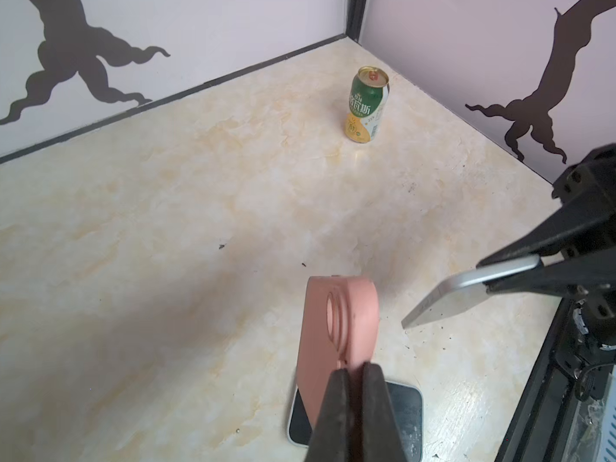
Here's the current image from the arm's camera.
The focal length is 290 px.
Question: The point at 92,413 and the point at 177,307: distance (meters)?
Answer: It's about 0.113 metres.

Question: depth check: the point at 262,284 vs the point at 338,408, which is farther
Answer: My answer is the point at 262,284.

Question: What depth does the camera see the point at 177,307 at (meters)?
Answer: The point at 177,307 sits about 0.382 metres away.

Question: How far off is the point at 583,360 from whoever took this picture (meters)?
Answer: Close to 0.356 metres.

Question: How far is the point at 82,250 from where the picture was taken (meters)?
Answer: 0.411 metres from the camera.

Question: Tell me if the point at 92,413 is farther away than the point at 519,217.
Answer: No

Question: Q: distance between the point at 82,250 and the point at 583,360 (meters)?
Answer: 0.679 metres or so.

